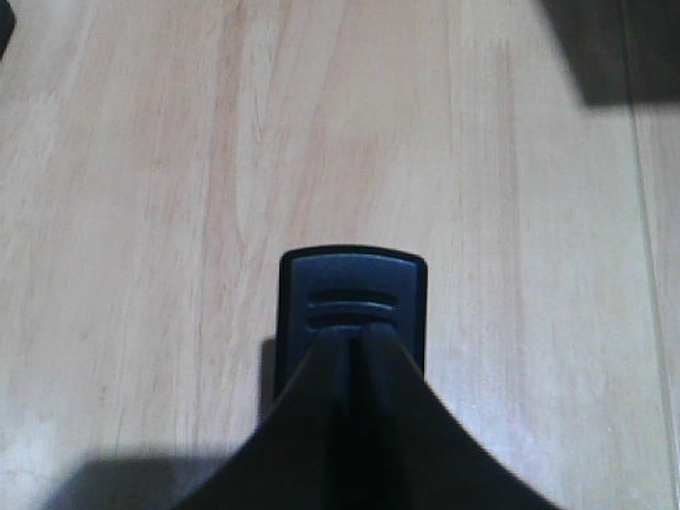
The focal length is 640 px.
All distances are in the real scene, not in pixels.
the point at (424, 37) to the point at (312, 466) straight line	22.1cm
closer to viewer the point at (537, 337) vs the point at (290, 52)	the point at (537, 337)
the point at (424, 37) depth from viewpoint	26.1cm
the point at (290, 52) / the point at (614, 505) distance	19.6cm
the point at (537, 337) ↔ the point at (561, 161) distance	6.9cm
